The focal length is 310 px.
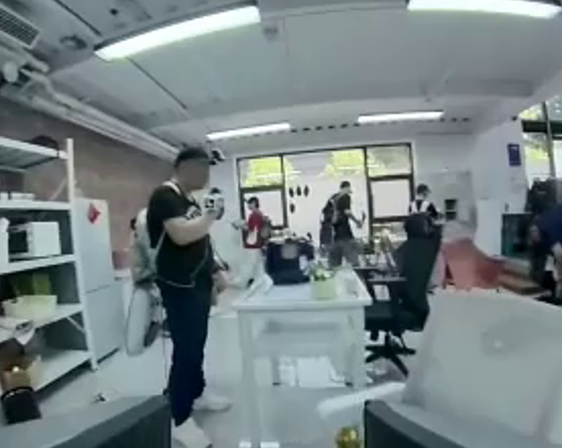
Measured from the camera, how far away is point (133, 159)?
4435mm

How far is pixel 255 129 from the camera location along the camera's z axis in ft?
14.841

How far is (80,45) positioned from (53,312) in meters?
1.949

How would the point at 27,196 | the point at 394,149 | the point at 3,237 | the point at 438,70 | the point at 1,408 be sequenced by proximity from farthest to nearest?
the point at 394,149, the point at 438,70, the point at 27,196, the point at 3,237, the point at 1,408

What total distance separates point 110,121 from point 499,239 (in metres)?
6.295

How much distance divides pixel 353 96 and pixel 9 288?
4.367 m

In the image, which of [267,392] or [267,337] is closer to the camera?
[267,337]

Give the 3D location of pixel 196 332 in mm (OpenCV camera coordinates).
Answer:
(-450, 581, 1538)

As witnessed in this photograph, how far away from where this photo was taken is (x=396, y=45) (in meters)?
2.961

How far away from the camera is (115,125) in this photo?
10.884 feet

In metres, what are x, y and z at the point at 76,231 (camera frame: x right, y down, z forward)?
(-1.698, 0.034, 2.255)

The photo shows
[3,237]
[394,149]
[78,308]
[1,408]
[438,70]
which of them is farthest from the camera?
[394,149]

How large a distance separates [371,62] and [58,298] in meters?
4.019

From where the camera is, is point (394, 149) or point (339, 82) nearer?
point (339, 82)

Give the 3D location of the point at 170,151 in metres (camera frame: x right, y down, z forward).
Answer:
(-1.837, -1.232, 4.920)

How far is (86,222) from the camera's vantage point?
8.034 ft

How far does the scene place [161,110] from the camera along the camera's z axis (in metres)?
4.146

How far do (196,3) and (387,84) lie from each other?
106.61 inches

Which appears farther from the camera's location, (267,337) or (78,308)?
(78,308)

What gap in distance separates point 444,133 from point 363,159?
1.560 metres

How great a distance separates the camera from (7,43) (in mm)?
1621

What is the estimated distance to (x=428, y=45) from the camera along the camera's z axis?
293.3 centimetres

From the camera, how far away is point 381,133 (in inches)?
202.65
